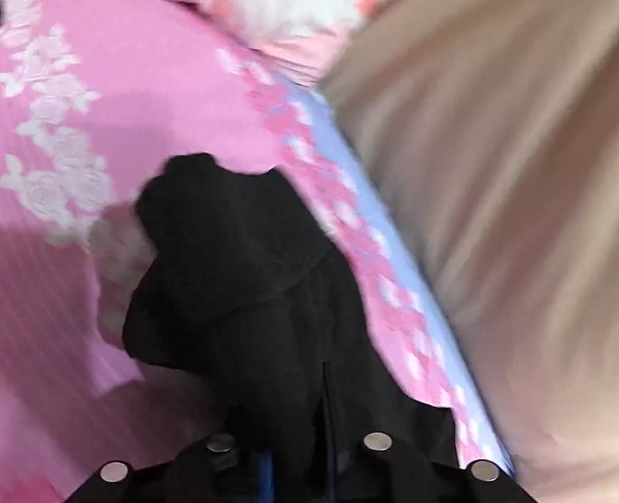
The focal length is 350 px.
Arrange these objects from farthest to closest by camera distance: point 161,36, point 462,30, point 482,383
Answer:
point 482,383, point 462,30, point 161,36

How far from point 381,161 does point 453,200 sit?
12.3 cm

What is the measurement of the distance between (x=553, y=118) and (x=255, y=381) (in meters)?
0.458

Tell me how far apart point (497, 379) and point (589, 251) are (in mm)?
291

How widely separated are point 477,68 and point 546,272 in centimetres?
28.9

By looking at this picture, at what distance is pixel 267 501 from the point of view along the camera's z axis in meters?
0.064

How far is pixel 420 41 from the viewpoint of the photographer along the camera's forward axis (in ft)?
1.299

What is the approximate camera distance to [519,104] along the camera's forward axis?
0.353m

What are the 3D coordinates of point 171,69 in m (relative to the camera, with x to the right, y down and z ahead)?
(-0.107, -0.147, 0.232)

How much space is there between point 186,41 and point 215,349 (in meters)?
0.294

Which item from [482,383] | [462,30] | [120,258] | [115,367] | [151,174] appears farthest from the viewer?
[482,383]

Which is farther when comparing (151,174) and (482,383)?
(482,383)

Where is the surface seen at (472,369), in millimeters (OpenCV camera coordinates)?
(301, 209, 558)

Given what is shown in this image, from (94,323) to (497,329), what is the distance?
1.785ft

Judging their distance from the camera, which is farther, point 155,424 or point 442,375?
point 442,375

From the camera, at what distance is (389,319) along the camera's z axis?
0.373 m

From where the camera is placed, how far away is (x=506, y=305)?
46.2 centimetres

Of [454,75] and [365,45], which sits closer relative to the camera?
[454,75]

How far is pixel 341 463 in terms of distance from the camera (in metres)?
0.073

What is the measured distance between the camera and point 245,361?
100 millimetres

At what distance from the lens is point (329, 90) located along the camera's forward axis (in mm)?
507

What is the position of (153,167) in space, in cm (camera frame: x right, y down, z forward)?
(-8.9, -5.0, 18.1)

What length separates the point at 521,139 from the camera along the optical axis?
37.0 centimetres
